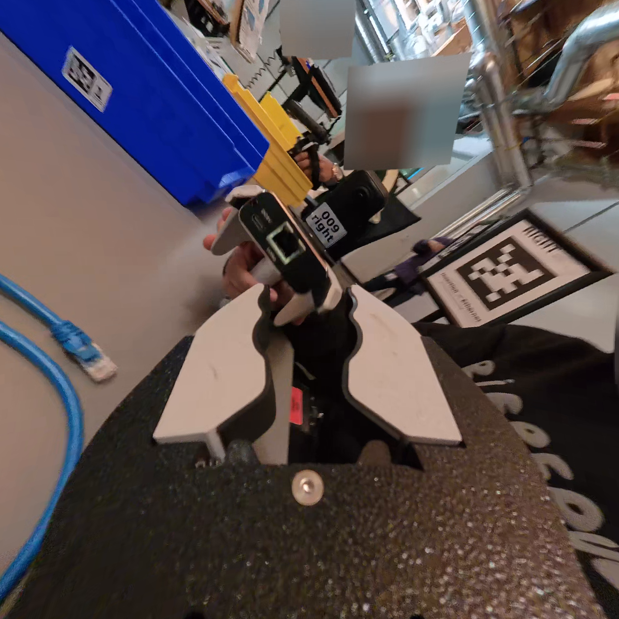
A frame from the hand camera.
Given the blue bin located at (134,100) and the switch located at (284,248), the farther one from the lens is the blue bin.
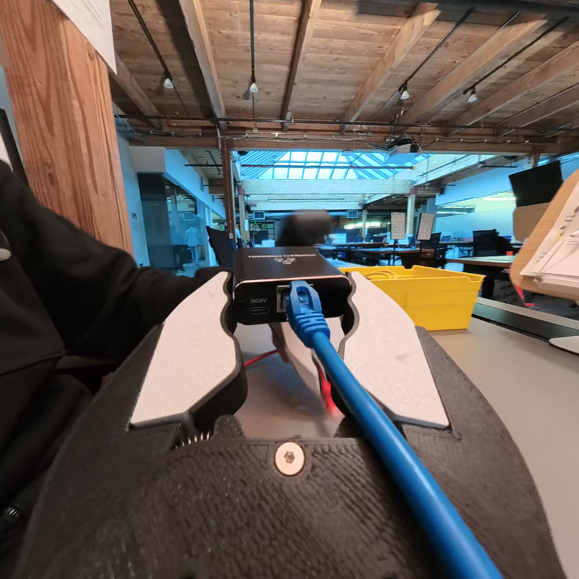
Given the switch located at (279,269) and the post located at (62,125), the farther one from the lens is the post.
